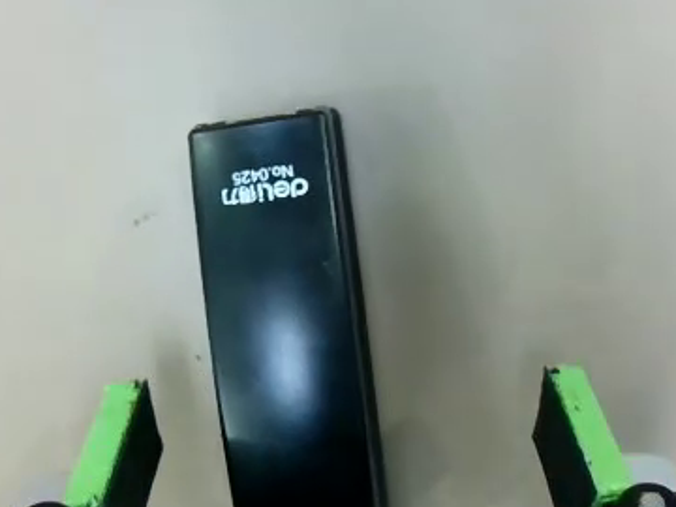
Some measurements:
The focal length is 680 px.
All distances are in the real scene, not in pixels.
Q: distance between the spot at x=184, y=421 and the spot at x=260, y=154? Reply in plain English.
Straight-line distance, the spot at x=184, y=421 to the spot at x=260, y=154: 8.1 cm.
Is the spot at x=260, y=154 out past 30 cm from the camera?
no
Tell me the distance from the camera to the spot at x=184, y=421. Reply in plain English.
The depth of the spot at x=184, y=421 is 17.1 cm.
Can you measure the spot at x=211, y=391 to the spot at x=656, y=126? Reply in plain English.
The spot at x=656, y=126 lies at a distance from the spot at x=211, y=391 of about 13.1 cm.
